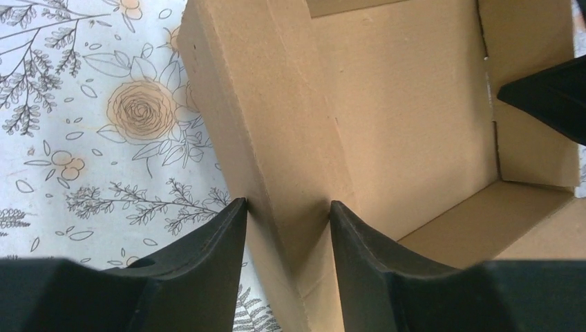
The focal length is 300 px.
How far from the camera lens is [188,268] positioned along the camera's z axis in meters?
0.067

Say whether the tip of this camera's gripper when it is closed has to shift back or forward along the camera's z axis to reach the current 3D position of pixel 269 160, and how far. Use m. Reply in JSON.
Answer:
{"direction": "back", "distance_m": 0.026}

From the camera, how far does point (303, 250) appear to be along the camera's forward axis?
0.132 metres

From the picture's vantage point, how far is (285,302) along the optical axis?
6.02 inches

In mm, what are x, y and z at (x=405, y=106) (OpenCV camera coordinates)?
(87, -49, 232)

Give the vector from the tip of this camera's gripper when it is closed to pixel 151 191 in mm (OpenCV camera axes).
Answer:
(-86, -5, 33)

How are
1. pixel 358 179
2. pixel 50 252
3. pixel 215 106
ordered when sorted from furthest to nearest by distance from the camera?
pixel 358 179 > pixel 50 252 > pixel 215 106

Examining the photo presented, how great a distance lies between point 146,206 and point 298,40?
13.2 cm

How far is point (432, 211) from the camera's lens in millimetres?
256

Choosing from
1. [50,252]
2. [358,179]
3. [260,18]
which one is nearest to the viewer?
[260,18]

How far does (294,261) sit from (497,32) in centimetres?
26.4

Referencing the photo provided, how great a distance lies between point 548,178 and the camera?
25.8 centimetres

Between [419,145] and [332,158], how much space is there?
0.449 ft

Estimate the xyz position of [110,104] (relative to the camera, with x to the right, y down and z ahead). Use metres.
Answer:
(-0.112, -0.040, 0.179)

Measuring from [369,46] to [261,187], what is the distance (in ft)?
0.477

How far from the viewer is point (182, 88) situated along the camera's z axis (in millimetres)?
195

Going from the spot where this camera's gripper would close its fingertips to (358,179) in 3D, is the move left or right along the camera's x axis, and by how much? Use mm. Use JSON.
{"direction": "right", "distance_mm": 49}

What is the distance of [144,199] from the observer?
180mm

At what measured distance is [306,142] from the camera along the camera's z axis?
13.0 cm

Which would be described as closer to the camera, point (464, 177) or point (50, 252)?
point (50, 252)

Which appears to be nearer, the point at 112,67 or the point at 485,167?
the point at 112,67

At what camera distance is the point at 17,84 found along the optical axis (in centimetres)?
16.4

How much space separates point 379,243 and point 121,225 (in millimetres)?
153

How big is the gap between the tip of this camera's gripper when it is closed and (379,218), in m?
0.108

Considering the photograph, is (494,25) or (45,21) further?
(494,25)

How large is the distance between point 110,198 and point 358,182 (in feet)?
0.531

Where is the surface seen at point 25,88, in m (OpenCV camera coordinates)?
(-0.151, -0.045, 0.165)
